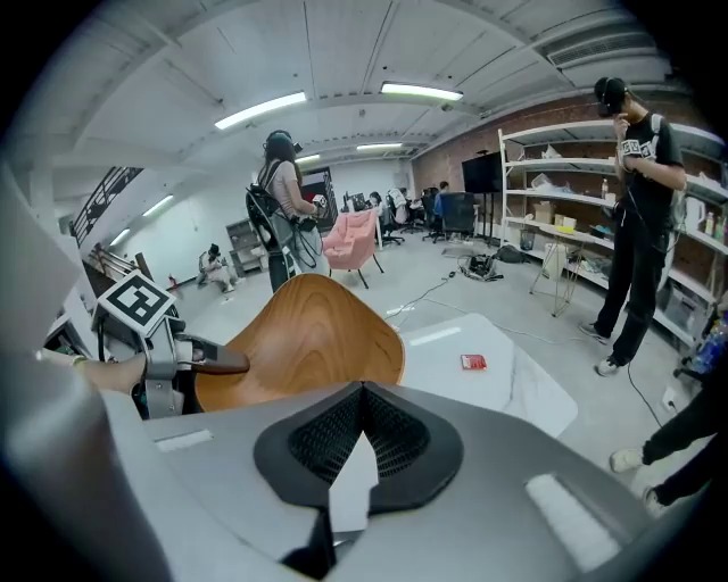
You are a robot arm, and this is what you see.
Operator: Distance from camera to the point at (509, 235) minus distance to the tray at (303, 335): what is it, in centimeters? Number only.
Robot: 208
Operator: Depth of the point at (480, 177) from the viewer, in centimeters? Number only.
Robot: 250
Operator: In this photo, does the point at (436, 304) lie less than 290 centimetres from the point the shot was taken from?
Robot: yes
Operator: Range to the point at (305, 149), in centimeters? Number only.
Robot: 351
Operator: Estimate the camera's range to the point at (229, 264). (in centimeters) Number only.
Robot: 307
